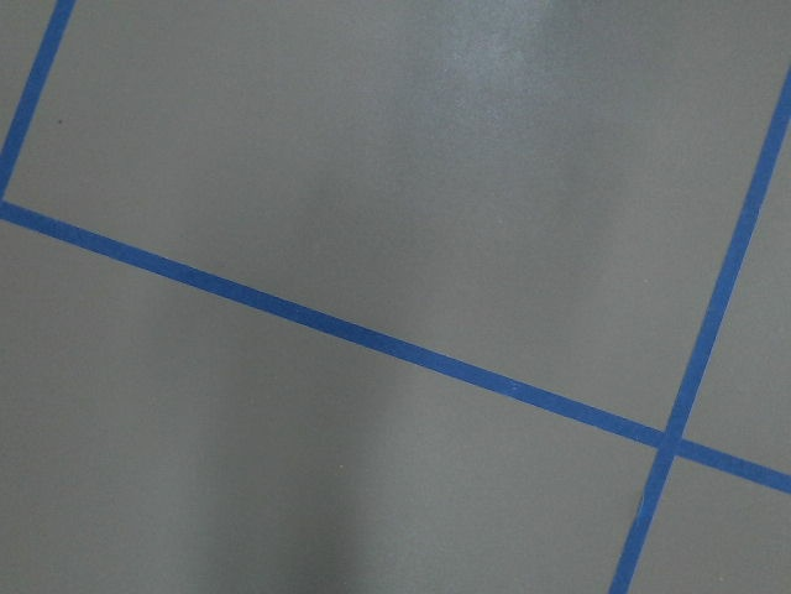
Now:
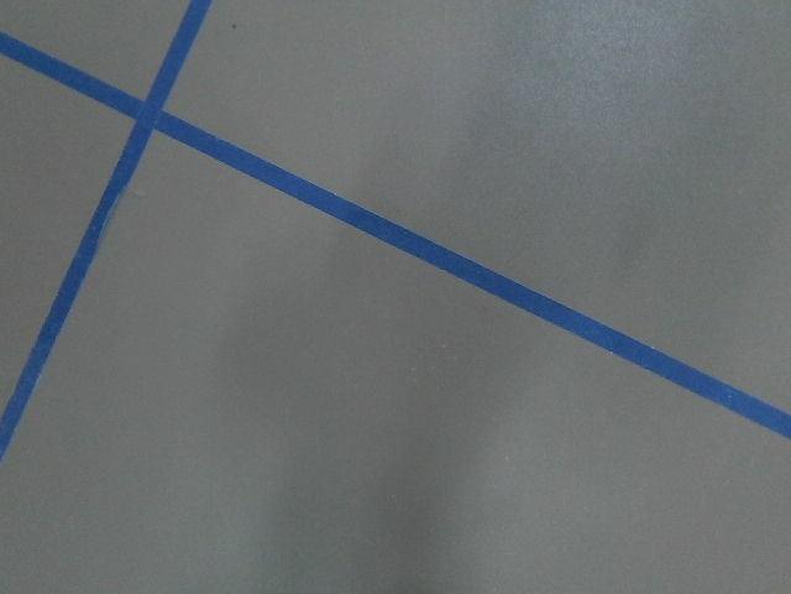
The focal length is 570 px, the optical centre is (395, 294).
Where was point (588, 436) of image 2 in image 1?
[409, 439]
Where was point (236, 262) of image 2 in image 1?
[84, 328]
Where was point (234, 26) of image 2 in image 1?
[60, 122]
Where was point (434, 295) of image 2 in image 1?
[263, 335]
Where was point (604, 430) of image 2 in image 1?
[421, 431]
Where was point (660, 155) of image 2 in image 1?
[435, 197]
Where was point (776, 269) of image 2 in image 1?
[540, 279]
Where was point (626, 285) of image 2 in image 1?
[422, 307]
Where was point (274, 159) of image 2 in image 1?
[109, 233]
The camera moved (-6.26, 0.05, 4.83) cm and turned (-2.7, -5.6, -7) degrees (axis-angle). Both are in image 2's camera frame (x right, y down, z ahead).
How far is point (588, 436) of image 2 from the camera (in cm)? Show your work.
Match in image 1: (409, 439)
Lens distortion: small
Without the rotation = (409, 439) rotated by (2.7, 5.6, 7) degrees = (448, 416)
Shift in x = 448 - 588 = -140 px
Pixels from centre = 448 - 395 = 53 px
Depth = (focal length * move right - pixels from centre * move ahead) / shift = (570 * (-6.26) - 53 * 4.83) / (-140) = (-3568.2 - 255.99) / (-140) = -3824.19 / (-140) = 27.3 cm
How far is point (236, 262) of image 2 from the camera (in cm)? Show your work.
Match in image 1: (84, 328)
Lens distortion: small
Without the rotation = (84, 328) rotated by (2.7, 5.6, 7) degrees = (153, 267)
Shift in x = 153 - 236 = -83 px
Pixels from centre = 153 - 395 = -242 px
Depth = (focal length * move right - pixels from centre * move ahead) / shift = (570 * (-6.26) - (-242) * 4.83) / (-83) = (-3568.2 - (-1168.86)) / (-83) = -2399.34 / (-83) = 28.9 cm
